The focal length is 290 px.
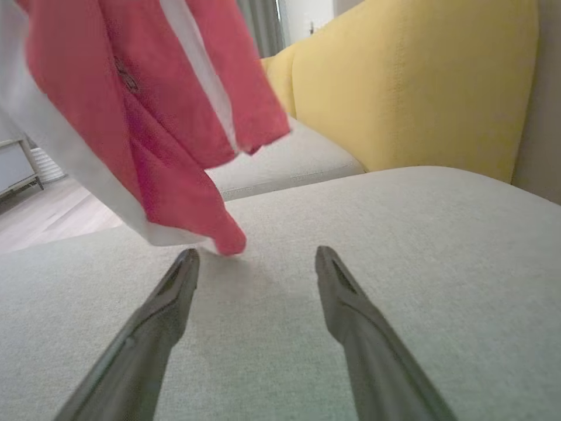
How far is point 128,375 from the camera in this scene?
5.7 cm

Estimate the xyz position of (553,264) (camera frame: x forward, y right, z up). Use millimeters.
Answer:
(248, 226, -44)

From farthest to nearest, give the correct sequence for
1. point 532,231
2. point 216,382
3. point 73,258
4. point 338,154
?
point 338,154 > point 73,258 > point 532,231 > point 216,382

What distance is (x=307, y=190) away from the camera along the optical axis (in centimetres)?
46.9

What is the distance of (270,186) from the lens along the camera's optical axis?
0.660m

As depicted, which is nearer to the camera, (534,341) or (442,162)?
(534,341)

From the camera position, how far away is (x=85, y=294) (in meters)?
0.276

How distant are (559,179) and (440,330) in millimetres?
614

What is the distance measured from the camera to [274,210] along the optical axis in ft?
1.322

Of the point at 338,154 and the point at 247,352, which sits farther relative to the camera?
the point at 338,154

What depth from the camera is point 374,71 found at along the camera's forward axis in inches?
25.05

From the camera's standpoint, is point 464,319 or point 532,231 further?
point 532,231

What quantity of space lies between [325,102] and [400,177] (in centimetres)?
63.9

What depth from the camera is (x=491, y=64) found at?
577mm

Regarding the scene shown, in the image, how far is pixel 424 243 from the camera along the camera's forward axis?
0.291 metres

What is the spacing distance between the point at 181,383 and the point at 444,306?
199 millimetres

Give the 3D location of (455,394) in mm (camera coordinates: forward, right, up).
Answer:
(163, 101, -106)

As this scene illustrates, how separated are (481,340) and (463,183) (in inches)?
11.28

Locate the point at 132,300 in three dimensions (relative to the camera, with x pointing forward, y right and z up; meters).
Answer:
(0.258, -0.142, -0.087)

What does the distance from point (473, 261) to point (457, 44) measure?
47.8 centimetres

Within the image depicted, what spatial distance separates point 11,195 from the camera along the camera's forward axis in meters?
2.570

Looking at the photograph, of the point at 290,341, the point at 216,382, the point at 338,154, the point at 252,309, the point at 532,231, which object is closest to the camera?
the point at 216,382

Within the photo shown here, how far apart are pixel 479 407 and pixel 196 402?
16.6 centimetres
